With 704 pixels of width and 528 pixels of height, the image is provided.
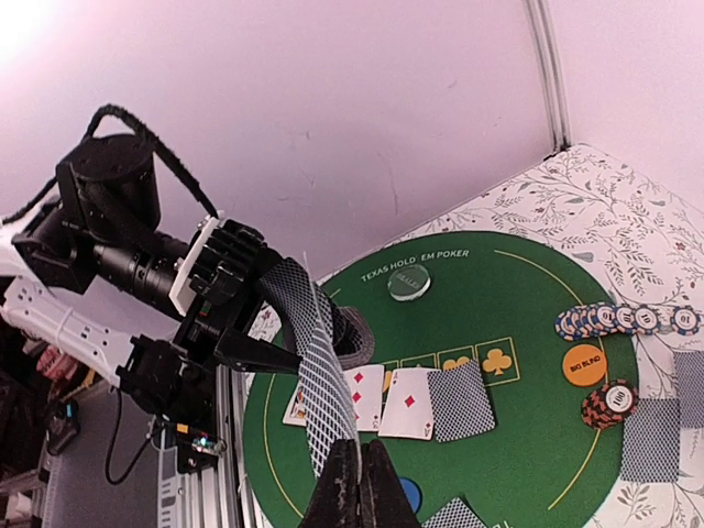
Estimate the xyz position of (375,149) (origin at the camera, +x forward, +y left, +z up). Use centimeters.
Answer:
(58.0, -3.5, 18.0)

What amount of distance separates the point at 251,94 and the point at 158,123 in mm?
143

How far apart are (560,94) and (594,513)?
0.638 meters

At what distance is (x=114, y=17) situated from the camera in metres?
0.364

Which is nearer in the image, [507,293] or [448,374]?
[448,374]

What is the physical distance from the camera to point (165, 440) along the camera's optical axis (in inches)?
19.02

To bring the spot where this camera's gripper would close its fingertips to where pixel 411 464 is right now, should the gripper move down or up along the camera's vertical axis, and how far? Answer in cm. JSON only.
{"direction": "down", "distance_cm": 15.2}

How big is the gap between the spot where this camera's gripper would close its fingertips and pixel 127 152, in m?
0.220

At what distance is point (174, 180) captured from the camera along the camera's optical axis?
0.526 metres

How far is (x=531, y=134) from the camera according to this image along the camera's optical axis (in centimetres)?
62.7

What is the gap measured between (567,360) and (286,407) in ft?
1.109

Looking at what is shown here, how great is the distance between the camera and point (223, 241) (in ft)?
0.548

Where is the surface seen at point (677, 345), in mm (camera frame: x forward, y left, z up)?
(288, -343, -89)

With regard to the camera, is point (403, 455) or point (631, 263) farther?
point (631, 263)

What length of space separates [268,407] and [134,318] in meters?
0.373

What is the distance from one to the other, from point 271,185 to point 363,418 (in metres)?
0.371

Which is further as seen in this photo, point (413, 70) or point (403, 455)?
point (413, 70)

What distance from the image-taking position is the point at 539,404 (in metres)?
0.327

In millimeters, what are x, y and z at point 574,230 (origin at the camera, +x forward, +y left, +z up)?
(461, -308, 44)

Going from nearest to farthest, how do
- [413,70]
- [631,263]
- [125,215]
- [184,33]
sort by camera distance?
[125,215] → [631,263] → [184,33] → [413,70]

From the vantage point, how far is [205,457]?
1.399ft

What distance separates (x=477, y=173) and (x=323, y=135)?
0.292 meters

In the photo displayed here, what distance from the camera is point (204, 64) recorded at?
441 millimetres

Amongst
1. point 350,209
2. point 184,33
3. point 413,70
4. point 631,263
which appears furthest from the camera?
point 350,209

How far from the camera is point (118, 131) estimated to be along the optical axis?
1.497ft

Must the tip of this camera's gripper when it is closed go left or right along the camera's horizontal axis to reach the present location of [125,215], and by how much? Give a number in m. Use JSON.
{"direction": "left", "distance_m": 0.145}

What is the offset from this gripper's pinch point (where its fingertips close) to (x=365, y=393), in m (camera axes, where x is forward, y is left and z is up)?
(0.325, -0.012, -0.100)
